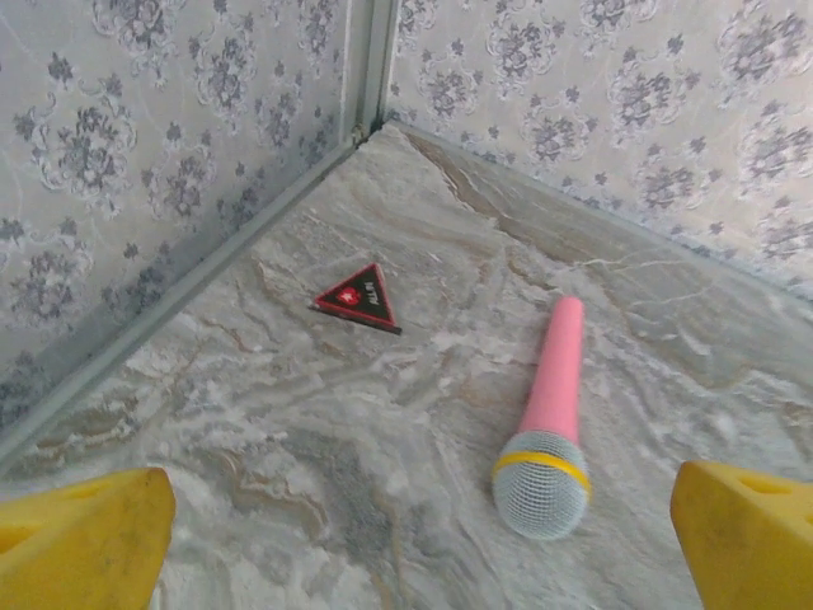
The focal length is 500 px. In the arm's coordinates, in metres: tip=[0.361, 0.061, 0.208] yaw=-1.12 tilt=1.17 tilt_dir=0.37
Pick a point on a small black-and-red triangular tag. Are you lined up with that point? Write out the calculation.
Small black-and-red triangular tag: pixel (358, 299)
Where the gripper would land if lowered vertically: below the picture
Gap right in the picture ≈ -0.009 m
Gap up in the picture ≈ 0.201 m
Picture right, in the arm's axes = (cos(yaw), sin(yaw)) = (cos(-1.12), sin(-1.12)) = (0.436, -0.900)
Picture up, in the arm's axes = (-sin(yaw), cos(yaw)) = (0.900, 0.436)
Move = gap right · picture right + gap up · picture up = -0.009 · (0.436, -0.900) + 0.201 · (0.900, 0.436) = (0.177, 0.096) m
Goal = tip + move = (0.361, 0.061) + (0.177, 0.096) = (0.538, 0.157) m
Length of the move = √(0.177² + 0.096²) = 0.201 m
Lined up (within 0.02 m)? 0.201 ≥ 0.02, so no
